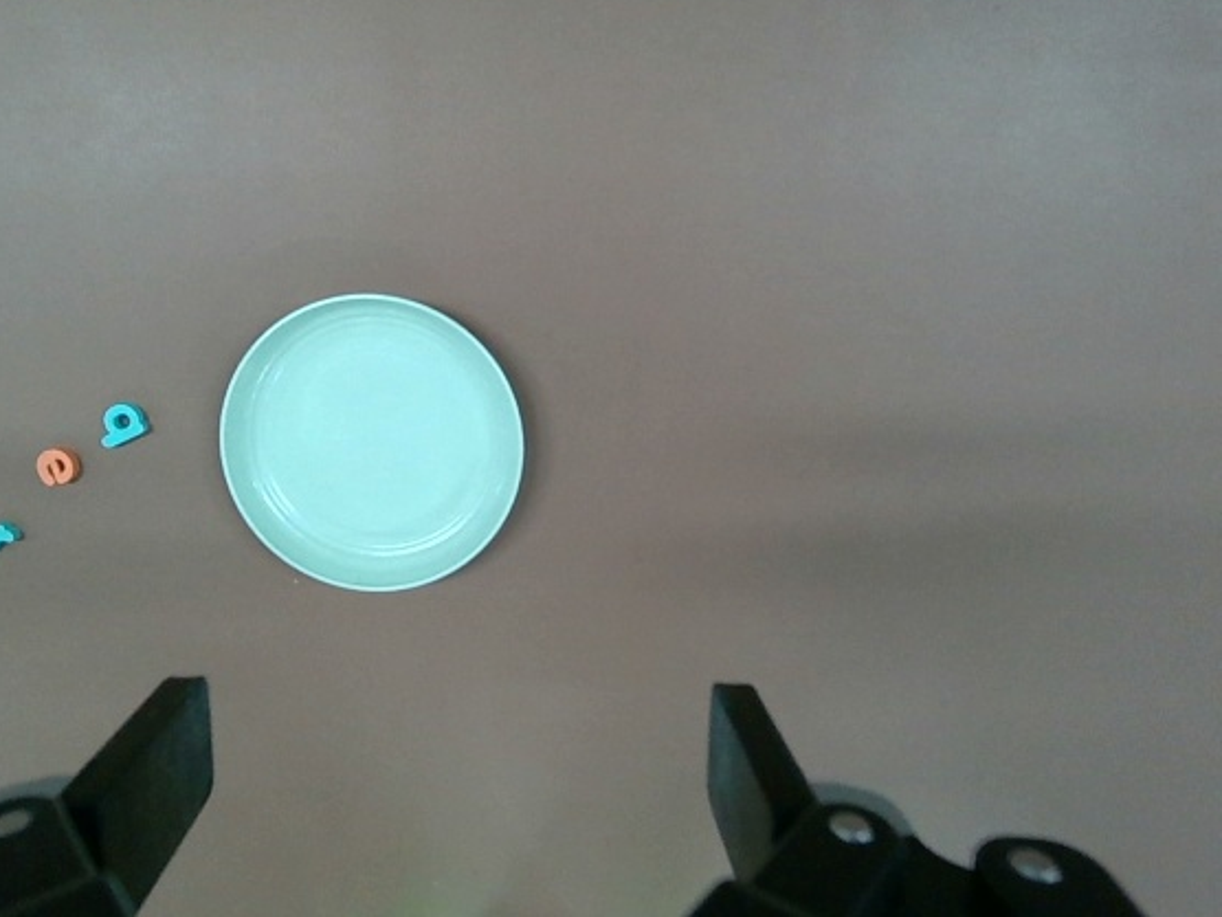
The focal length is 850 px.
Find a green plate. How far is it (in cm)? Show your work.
Position in the image: (374, 440)
Opposite edges: (220, 443), (526, 443)
Size in pixels = 526 - 220 = 306 px
Actual size ~ 20.0 cm
Depth = focal length * actual size / size in pixels = 850 * 20.0 / 306 = 55.6 cm
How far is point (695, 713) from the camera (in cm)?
61.3
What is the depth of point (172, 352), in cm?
57.2
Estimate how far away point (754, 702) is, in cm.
13.6
